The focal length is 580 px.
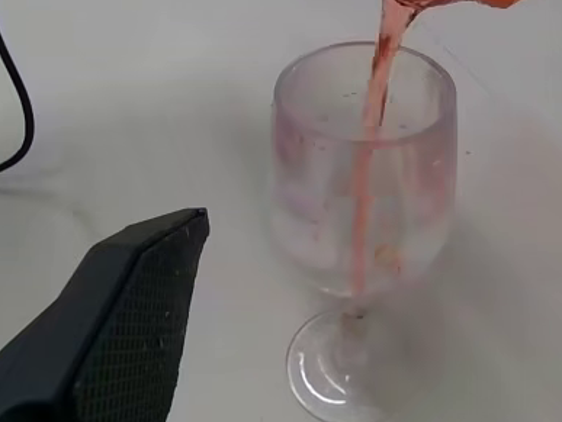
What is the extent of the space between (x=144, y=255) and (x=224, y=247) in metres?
0.267

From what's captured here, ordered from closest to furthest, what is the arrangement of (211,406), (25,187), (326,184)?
(326,184) < (211,406) < (25,187)

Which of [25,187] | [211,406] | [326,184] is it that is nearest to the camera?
[326,184]

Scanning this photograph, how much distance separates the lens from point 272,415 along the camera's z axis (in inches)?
10.81

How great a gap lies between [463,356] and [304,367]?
81mm

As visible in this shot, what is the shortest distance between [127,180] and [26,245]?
0.070m

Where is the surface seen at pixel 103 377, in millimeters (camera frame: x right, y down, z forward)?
(-19, 18, 66)

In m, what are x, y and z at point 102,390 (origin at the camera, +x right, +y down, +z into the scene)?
(-0.019, 0.019, 0.065)

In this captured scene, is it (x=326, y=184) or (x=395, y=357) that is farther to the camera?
(x=395, y=357)

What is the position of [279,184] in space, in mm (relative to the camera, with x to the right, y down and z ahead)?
(0, -9, 196)

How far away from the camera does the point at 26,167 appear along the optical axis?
0.395m

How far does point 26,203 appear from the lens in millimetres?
373

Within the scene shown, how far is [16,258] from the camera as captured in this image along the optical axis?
0.346 metres

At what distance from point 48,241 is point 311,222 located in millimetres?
216

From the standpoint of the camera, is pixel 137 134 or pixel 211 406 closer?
pixel 211 406

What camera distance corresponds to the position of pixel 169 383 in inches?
3.33

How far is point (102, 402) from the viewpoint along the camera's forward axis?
0.065 m

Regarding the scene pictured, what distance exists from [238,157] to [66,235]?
0.118 metres

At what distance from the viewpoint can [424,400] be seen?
0.900ft

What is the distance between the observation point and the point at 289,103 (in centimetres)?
17.8

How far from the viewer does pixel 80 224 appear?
0.360 metres
